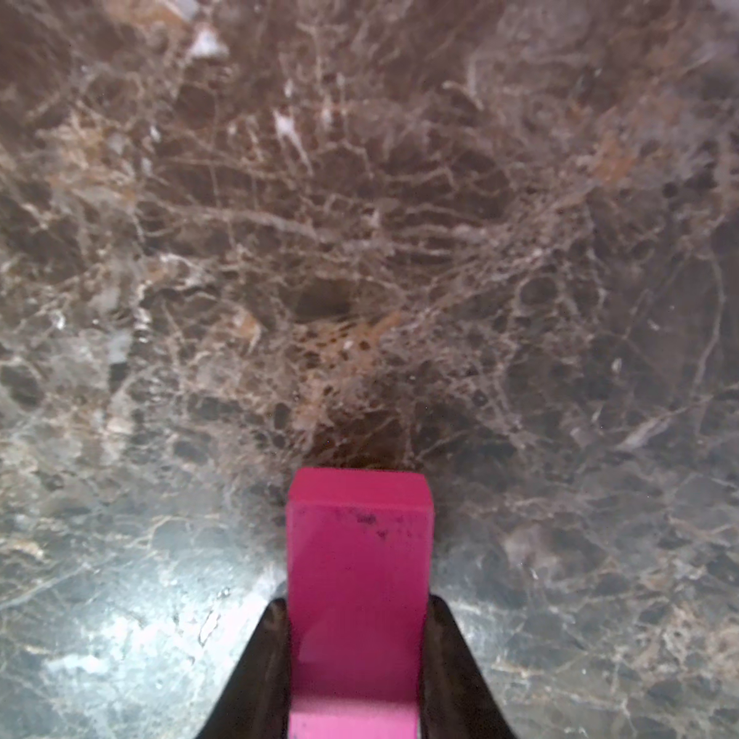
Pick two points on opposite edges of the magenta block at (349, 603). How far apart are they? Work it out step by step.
True size ≈ 2.8 cm
Edge pixels: (287, 603), (427, 603)
Size in pixels = 427 − 287 = 140 px
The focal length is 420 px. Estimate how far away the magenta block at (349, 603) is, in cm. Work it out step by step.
Depth = focal length × true size ÷ size in pixels = 420 × 2.8 ÷ 140 = 8.4 cm
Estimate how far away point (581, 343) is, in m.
0.09
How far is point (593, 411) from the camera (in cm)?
9.7
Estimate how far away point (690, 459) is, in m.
0.10
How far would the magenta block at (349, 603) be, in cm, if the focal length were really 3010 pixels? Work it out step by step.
Depth = focal length × true size ÷ size in pixels = 3010 × 2.8 ÷ 140 = 60.2 cm
